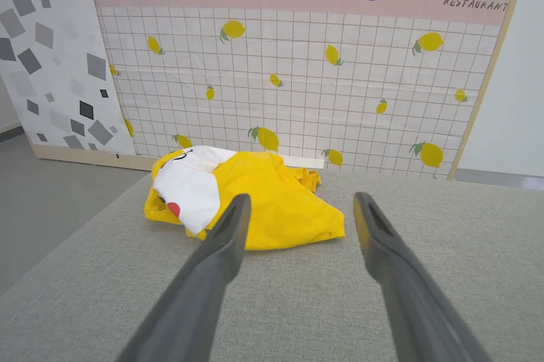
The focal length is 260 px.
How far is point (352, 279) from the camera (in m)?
0.262
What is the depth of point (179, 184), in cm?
29.7
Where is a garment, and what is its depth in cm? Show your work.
Position in the image: (271, 203)
Endpoints: (152, 179), (343, 218)
Span in the image = sqrt((343 - 152)^2 + (218 - 179)^2) = 195 px
Actual span: about 22.9 cm
Depth = focal length * actual span / span in the image = 260 * 22.9 / 195 = 30.5 cm
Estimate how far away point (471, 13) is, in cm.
70.0
